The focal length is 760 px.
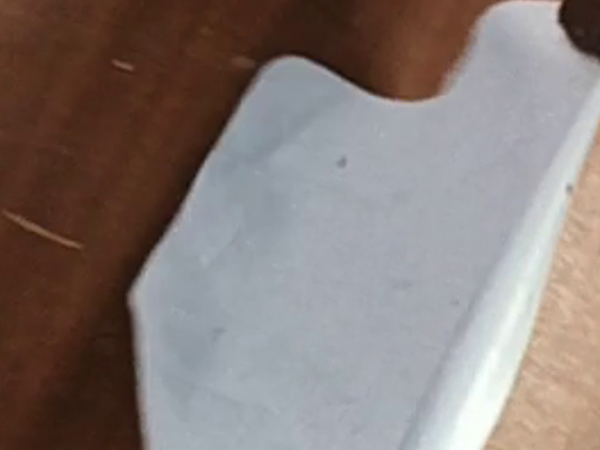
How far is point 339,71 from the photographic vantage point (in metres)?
0.194

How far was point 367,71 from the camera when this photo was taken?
196 mm

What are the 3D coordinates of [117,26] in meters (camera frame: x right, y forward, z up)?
(-0.046, 0.186, 0.050)

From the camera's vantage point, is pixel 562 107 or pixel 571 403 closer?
pixel 562 107

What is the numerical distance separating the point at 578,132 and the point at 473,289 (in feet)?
0.090

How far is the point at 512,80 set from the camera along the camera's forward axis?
11.1 cm

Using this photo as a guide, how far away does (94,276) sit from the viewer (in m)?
0.176

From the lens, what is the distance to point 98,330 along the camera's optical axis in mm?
174

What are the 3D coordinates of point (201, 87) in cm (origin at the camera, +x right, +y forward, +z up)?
(-2.5, 18.7, 3.4)

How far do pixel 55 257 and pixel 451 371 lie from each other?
0.342ft

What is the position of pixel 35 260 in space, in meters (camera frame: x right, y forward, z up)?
(-0.063, 0.174, -0.008)

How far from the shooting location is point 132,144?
182mm

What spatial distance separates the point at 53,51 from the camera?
18.2 centimetres

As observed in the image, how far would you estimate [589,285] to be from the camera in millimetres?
198

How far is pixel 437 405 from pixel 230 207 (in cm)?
8.3

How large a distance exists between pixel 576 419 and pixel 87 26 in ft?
0.537

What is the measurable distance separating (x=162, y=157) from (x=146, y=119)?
1.1 centimetres

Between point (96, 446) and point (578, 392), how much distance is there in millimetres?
124

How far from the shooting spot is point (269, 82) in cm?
19.1
